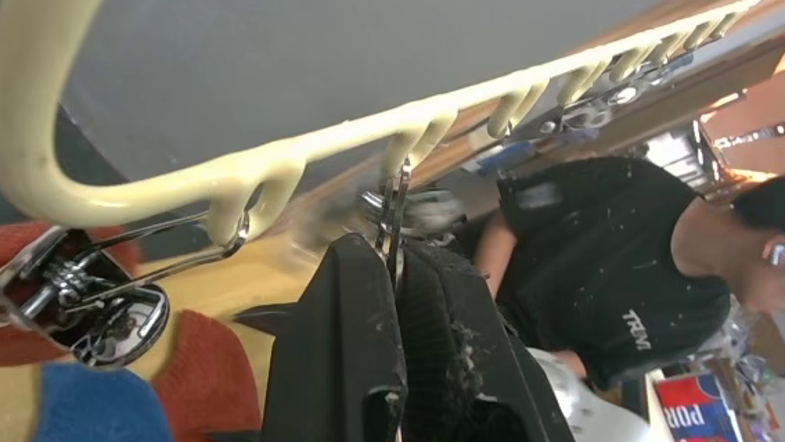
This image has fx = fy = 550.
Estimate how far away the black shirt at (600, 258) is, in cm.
97.6
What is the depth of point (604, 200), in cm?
93.8
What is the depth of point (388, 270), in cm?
8.0
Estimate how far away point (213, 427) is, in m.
0.363
